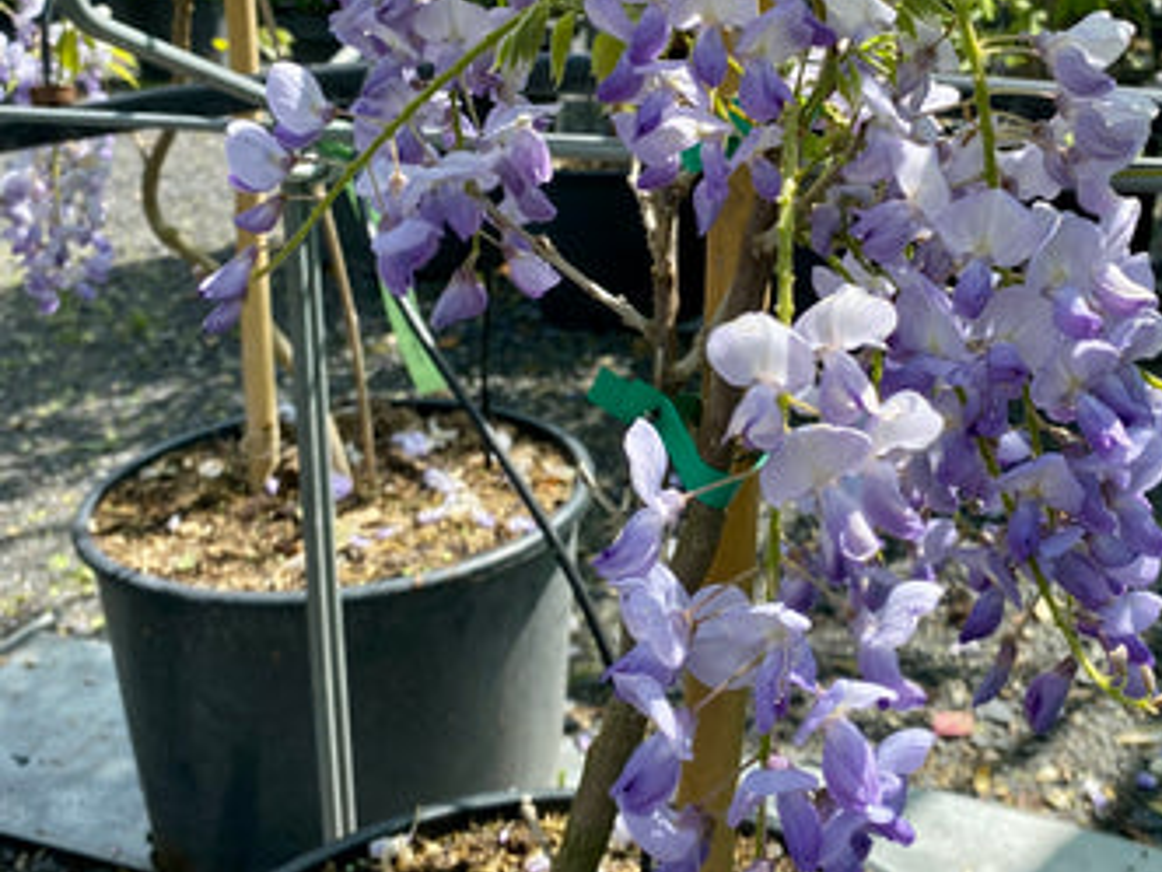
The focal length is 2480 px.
Which object has the greater depth, the green plant tie at (670, 428) or the bamboo stake at (243, 57)?
(1) the bamboo stake
(2) the green plant tie
1
Which object has the greater depth, the metal pole at (316, 523) or the second black pot at (404, 691)?
(1) the second black pot
(2) the metal pole
1
Which object has the greater depth, the spot at (491, 824) or the spot at (369, 730)?
(1) the spot at (491, 824)
(2) the spot at (369, 730)
2
distance from camera to the spot at (218, 737)?
(1) 2.78 metres
(2) 1.46 metres
2
How far is the spot at (365, 558) from me, looking through this camera?
(1) 2.47 metres
(2) 1.53 metres
(3) 3.99 metres
(4) 6.44 metres
2
